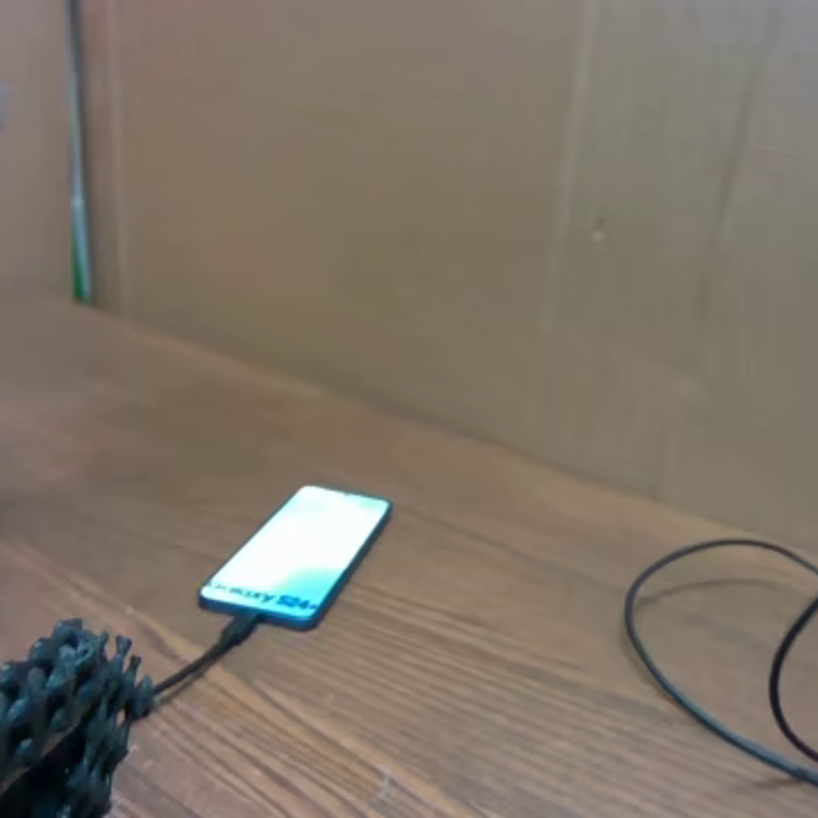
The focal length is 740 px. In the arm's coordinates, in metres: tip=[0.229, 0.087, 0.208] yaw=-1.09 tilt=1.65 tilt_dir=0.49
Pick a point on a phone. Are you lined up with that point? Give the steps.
Phone: at (282, 578)
Where the gripper would land, going straight down: below the image
Offset right in the image ≈ -0.109 m
Offset up in the image ≈ 0.319 m
Image right, in the arm's axes = (cos(yaw), sin(yaw)) = (cos(-1.09), sin(-1.09)) = (0.462, -0.887)
Image up, in the arm's axes = (-sin(yaw), cos(yaw)) = (0.887, 0.462)
Move = offset right × image right + offset up × image up = -0.109 × (0.462, -0.887) + 0.319 × (0.887, 0.462) = (0.233, 0.244) m
New position = tip + move = (0.229, 0.087) + (0.233, 0.244) = (0.462, 0.331) m
Distance to move = √(0.233² + 0.244²) = 0.337 m
Lined up (within 0.02 m)? 0.337 ≥ 0.02, so no
